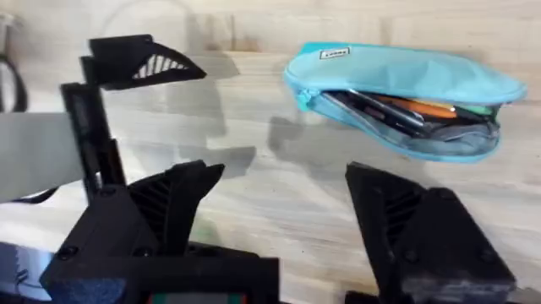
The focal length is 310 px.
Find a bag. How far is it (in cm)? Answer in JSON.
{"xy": [406, 76], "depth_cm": 29.4}
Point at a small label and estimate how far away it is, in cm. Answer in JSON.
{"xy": [333, 53], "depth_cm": 33.5}
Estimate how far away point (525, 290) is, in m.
0.379
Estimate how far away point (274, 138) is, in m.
0.418
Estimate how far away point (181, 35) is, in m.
0.423
